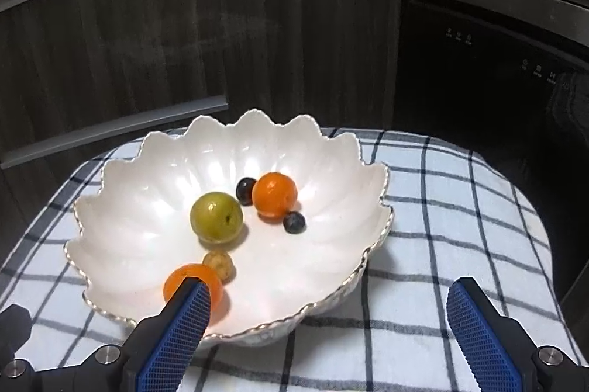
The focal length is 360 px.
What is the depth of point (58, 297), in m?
0.26
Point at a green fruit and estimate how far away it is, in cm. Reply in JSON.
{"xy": [214, 214], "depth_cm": 30.2}
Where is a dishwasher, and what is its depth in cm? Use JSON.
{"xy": [555, 90], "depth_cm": 44.0}
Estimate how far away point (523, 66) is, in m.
0.48
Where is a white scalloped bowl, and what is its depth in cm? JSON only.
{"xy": [136, 235], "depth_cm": 31.8}
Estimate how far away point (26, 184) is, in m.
0.64
